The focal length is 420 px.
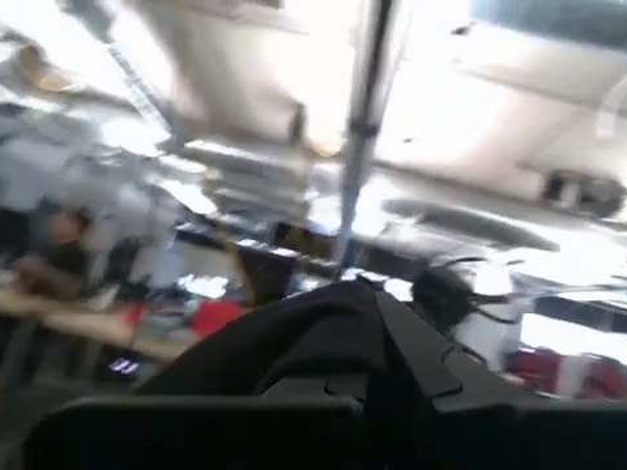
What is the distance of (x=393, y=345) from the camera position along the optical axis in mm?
74

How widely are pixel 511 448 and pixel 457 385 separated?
21 millimetres

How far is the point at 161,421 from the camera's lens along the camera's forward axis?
36mm

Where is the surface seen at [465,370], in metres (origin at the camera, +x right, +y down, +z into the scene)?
(0.023, 0.021, 0.063)

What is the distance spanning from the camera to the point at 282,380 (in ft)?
0.21

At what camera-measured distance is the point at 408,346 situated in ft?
0.24

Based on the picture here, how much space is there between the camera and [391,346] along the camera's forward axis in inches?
2.95

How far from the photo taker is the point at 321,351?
71mm

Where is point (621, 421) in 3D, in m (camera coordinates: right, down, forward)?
(0.025, 0.015, 0.033)

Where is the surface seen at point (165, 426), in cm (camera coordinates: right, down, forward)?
(-1.2, 1.6, 3.6)

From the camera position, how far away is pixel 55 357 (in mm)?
2460

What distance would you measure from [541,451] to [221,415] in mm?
27

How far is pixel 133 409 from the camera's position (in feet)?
0.12

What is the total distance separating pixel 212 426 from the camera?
0.04m

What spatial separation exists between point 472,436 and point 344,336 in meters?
0.03
